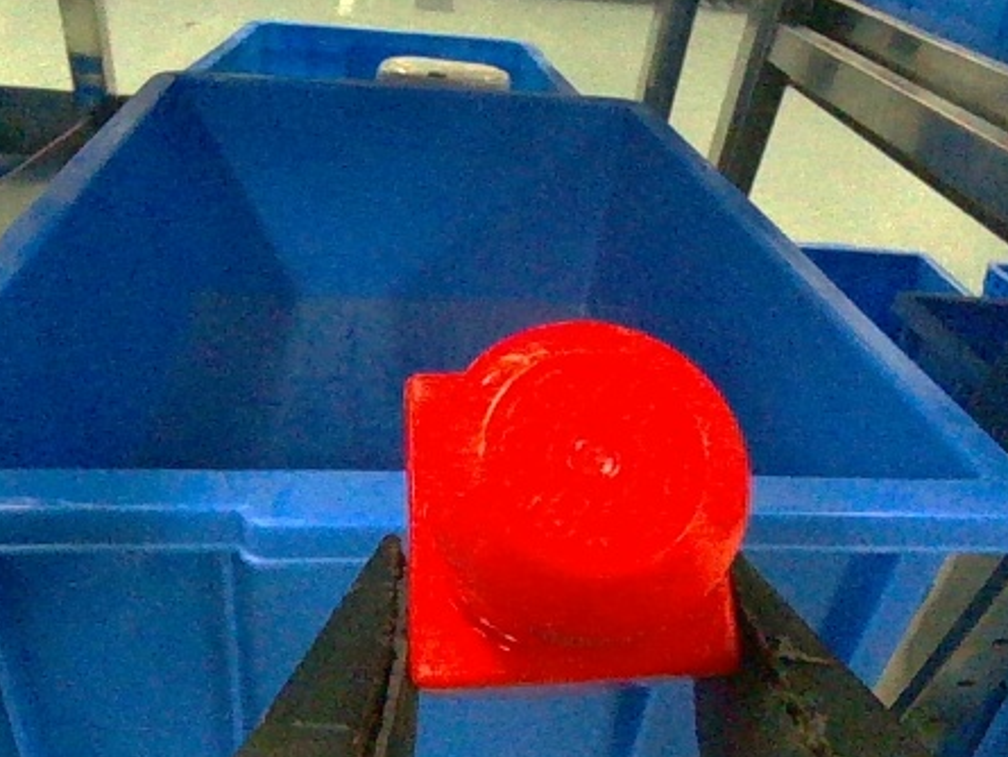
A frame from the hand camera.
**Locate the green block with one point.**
no green block visible

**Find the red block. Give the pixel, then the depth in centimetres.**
(571,506), 7.2 cm

